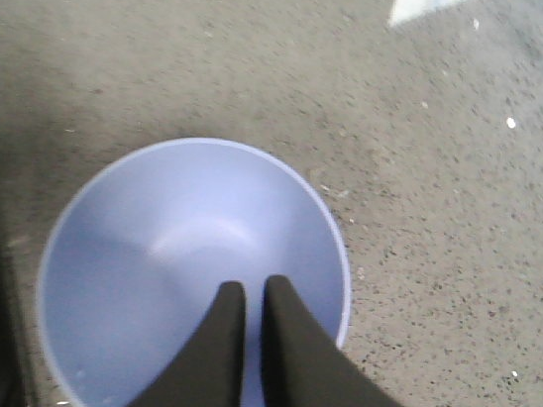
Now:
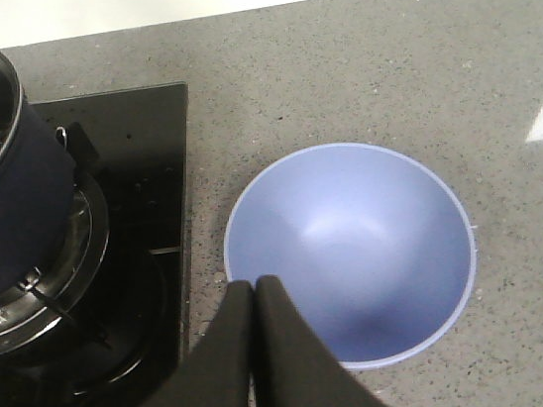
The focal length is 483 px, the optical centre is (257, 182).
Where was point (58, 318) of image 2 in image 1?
out of view
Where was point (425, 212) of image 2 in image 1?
[288, 207]
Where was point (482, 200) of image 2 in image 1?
[349, 158]
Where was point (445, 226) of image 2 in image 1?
[313, 226]
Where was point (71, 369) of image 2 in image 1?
out of view
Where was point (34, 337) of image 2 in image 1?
out of view
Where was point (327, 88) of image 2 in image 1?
[150, 39]
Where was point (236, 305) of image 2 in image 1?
on the gripper
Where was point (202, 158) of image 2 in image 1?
[3, 169]
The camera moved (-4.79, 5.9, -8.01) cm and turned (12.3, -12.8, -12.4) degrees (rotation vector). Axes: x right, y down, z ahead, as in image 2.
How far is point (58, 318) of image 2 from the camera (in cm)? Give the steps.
Same point in image 1: out of view, so can't triangulate
Estimated depth ≈ 36.3 cm
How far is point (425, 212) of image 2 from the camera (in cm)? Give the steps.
Same point in image 1: (288, 207)
Lens distortion: small
Without the rotation = (288, 207) rotated by (-12.3, 12.8, 12.4) degrees = (384, 336)
Parallax in y = 336 - 212 = 124 px
Pixels from centre = 336 - 182 = 154 px
Depth = (focal length × move down - pixels from centre × move ahead) / parallax = (483 × 5.9 - 154 × (-8.01)) / 124 = (2849.7 - (-1233.54)) / 124 = 4083.24 / 124 = 32.9 cm
